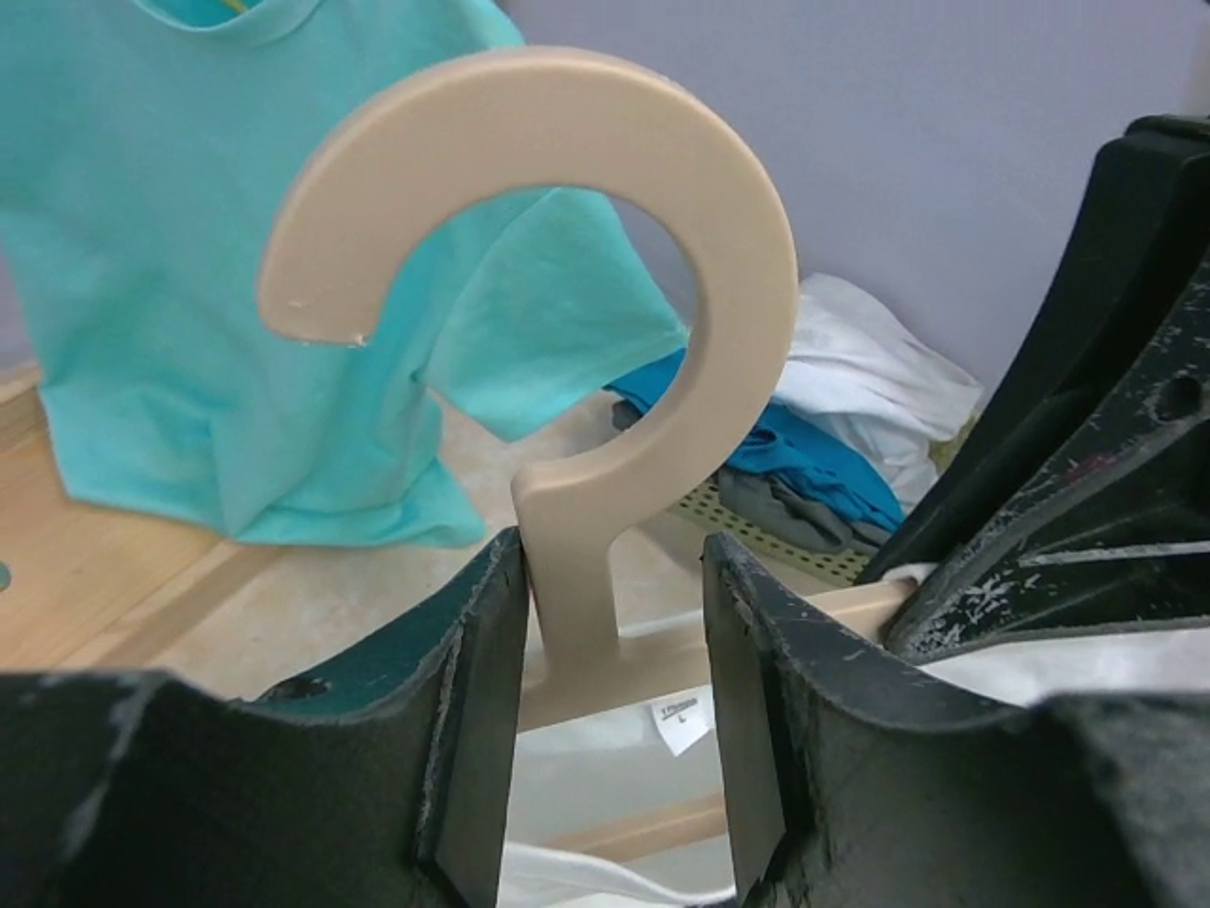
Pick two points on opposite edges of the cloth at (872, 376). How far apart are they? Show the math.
Actual size ≈ 12.5 cm
Edge pixels: (828, 431), (908, 333)
Apparent size = √((908 - 828)² + (431 - 333)²) = 127 px
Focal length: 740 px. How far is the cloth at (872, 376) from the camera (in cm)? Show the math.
Distance from the camera = focal length × actual size / apparent size = 740 × 12.5 / 127 = 72.8 cm
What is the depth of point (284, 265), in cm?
9.5
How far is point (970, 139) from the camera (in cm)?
58.7
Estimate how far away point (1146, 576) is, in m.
0.158
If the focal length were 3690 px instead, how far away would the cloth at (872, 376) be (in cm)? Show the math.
Distance from the camera = focal length × actual size / apparent size = 3690 × 12.5 / 127 = 363.2 cm
